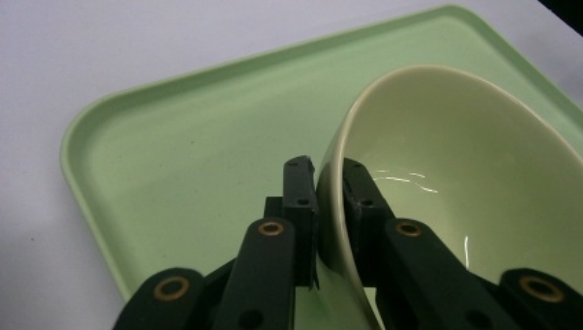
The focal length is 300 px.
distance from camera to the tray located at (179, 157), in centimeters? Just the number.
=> 15.3
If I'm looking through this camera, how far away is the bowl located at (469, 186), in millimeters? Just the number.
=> 163
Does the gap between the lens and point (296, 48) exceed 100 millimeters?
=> Yes
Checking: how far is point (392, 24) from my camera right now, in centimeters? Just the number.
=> 25.8
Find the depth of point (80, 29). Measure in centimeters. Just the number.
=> 17.4
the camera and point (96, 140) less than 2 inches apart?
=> No
